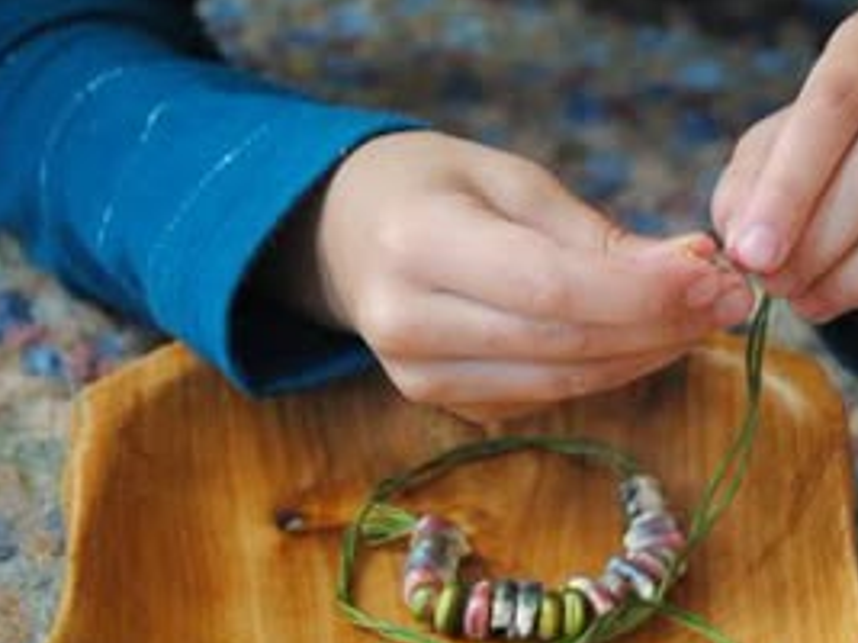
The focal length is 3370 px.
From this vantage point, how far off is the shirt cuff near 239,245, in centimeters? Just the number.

82.5

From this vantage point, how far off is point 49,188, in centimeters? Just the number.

90.7

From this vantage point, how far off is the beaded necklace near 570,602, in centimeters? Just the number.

78.9

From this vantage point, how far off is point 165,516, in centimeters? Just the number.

80.9

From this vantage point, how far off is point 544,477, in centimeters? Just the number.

83.8

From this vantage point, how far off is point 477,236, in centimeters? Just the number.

77.0

